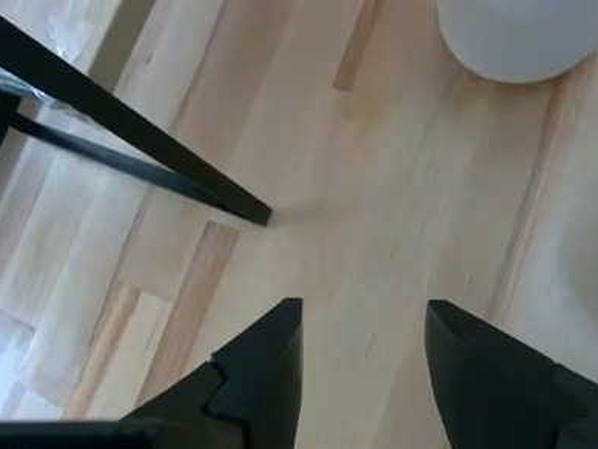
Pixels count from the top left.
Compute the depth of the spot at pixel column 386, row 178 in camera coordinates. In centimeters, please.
~29.0cm

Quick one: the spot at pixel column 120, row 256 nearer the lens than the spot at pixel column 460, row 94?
nope

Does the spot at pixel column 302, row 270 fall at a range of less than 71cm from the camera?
yep

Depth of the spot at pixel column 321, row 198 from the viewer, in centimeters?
~29.9cm

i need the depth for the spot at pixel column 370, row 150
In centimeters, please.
~29.7cm

